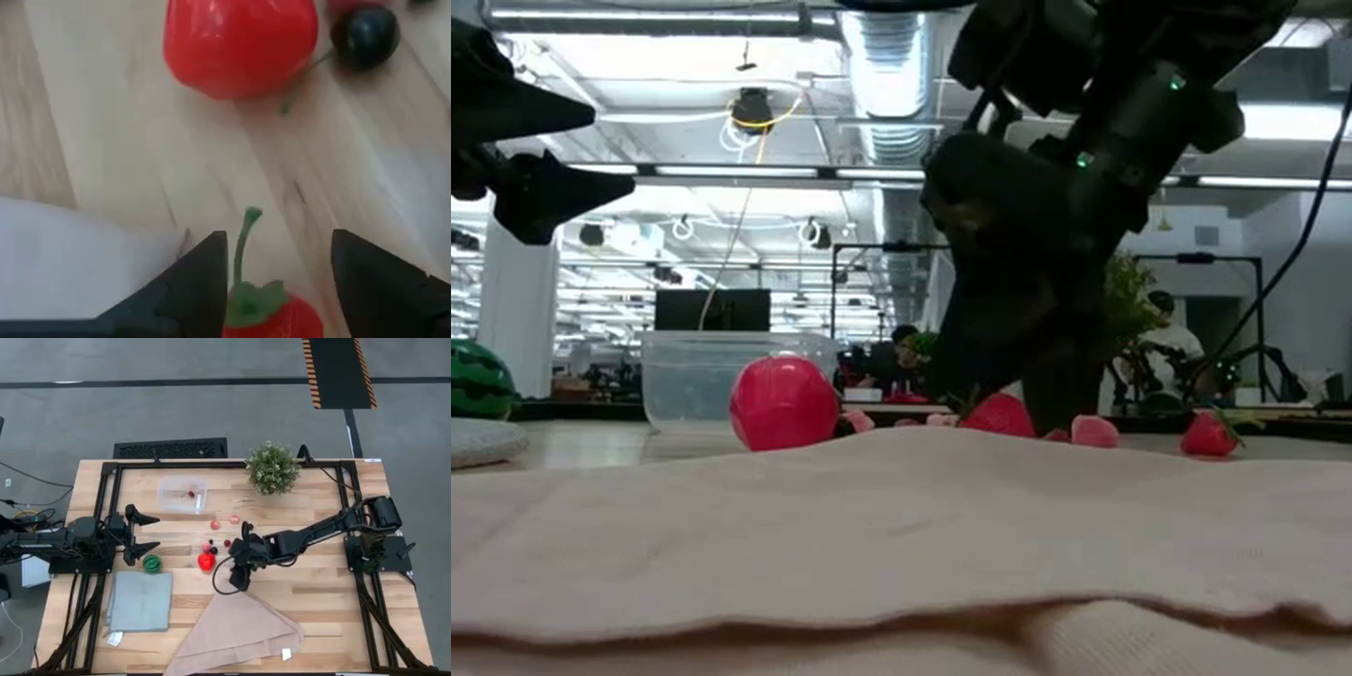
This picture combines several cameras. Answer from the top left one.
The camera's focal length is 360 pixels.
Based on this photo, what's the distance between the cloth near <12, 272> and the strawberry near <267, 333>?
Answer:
4.8 in
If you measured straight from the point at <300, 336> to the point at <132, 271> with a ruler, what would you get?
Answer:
2.6 in
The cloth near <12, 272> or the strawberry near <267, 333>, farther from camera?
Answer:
The cloth
